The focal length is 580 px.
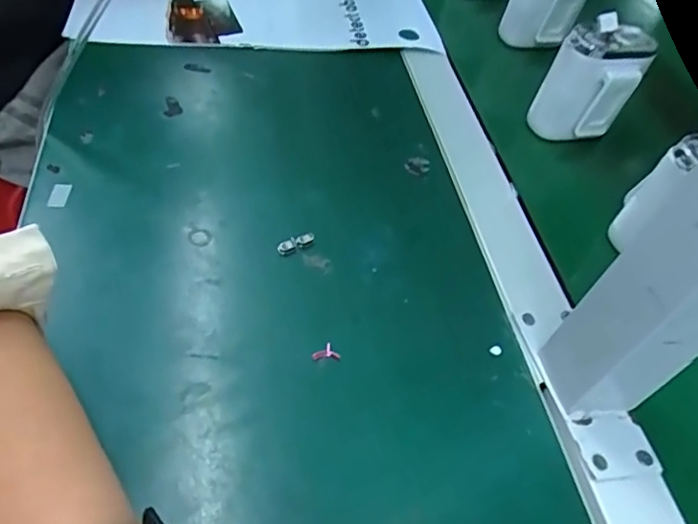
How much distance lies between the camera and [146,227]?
0.357 metres

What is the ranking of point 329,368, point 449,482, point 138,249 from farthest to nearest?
1. point 138,249
2. point 329,368
3. point 449,482

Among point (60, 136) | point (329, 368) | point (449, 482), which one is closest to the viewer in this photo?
point (449, 482)

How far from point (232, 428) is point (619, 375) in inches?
7.37

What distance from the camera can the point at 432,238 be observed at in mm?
390

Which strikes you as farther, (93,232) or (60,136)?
(60,136)

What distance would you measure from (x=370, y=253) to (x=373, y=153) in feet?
0.326

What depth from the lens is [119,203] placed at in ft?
1.209

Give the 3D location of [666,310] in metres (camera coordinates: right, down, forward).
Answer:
(0.127, 0.020, 0.256)

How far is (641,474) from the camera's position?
31.1 centimetres

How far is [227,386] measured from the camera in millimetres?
298

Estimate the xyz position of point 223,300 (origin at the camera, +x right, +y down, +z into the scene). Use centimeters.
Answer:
(-7.4, 2.3, 33.2)

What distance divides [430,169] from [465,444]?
0.684ft

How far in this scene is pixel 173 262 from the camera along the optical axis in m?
0.343

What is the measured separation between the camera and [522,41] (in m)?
0.577

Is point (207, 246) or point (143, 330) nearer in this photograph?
point (143, 330)

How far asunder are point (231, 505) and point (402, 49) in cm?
42.2

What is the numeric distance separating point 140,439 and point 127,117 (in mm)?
241

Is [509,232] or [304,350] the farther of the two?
[509,232]

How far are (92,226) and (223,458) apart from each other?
17.7cm

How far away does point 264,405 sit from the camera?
29.3cm

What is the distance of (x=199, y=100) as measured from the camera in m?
0.453

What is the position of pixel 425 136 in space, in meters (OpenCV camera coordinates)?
(0.057, -0.098, 0.457)
